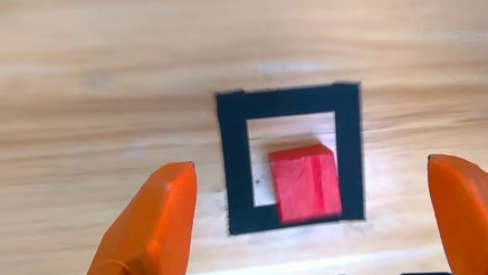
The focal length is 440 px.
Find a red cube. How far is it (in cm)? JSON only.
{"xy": [304, 183], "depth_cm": 28.3}
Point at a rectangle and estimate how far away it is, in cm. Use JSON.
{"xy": [348, 159], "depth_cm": 32.1}
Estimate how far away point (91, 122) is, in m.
0.298
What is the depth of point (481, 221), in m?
0.109
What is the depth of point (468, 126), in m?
0.327
